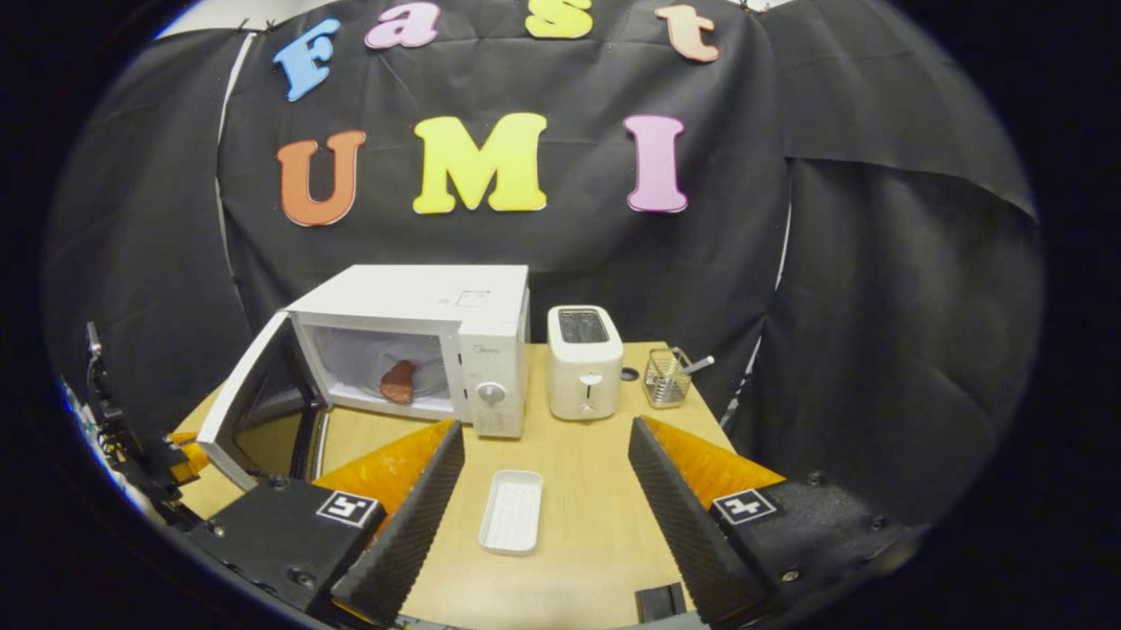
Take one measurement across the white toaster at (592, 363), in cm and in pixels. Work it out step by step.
Actual size ~ 12.0 cm
Edges: (548, 363), (622, 363)
Size in the image = 622 - 548 = 74 px
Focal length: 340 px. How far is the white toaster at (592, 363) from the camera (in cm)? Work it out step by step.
Distance = focal length * actual size / size in the image = 340 * 12.0 / 74 = 55.1 cm
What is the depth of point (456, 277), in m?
0.639
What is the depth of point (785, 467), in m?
0.708
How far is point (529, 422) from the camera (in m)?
0.566
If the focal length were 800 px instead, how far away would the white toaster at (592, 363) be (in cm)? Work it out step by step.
Distance = focal length * actual size / size in the image = 800 * 12.0 / 74 = 129.7 cm
